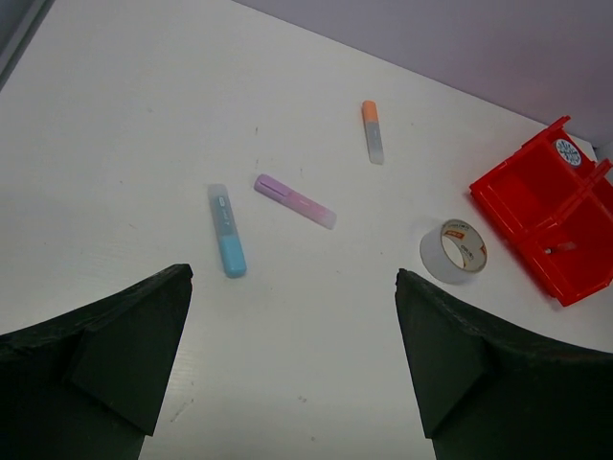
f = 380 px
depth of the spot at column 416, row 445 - 17 inches.
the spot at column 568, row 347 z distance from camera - 3 inches.
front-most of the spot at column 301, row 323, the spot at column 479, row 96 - The spot at column 301, row 323.
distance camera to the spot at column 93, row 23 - 20 inches.
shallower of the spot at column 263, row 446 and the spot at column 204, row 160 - The spot at column 263, row 446.
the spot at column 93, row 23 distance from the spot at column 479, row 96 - 28 inches.
